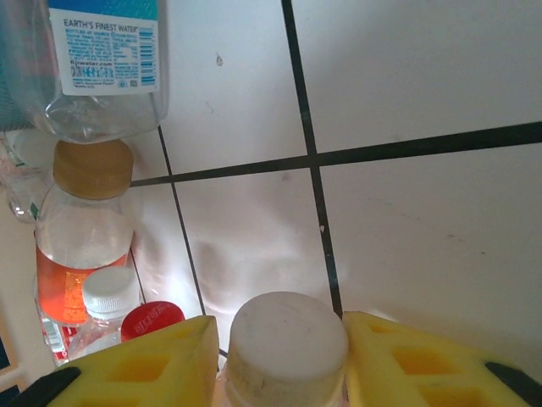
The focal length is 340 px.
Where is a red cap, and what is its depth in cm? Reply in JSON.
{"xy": [153, 320], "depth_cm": 16.2}
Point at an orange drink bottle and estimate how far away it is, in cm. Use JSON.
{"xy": [89, 220], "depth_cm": 20.1}
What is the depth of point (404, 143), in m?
0.08
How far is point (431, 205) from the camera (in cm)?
8.0
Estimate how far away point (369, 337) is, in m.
0.07
